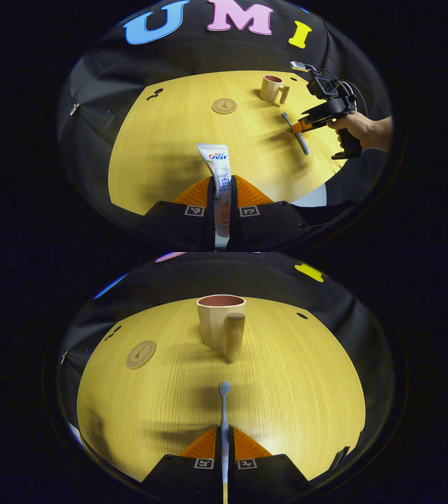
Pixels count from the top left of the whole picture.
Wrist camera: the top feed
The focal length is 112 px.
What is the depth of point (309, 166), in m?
0.223
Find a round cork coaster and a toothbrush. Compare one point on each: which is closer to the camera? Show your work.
Round cork coaster: at (224, 105), depth ≈ 38.1 cm
Toothbrush: at (297, 134), depth ≈ 28.3 cm
Depths: 28.3 < 38.1
Closer to the camera: toothbrush
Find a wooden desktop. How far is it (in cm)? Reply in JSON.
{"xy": [168, 132], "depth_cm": 30.3}
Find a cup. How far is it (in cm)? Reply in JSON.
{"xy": [271, 88], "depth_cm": 34.1}
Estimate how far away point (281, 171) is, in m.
0.225
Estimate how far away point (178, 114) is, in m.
0.356
